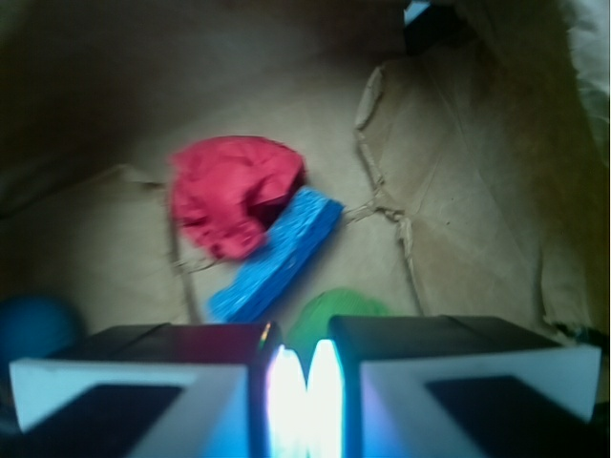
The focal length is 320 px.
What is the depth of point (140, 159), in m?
0.159
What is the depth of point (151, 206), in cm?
15.4
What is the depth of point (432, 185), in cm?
15.2
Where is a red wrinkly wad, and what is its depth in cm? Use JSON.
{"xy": [234, 181], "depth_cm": 11.5}
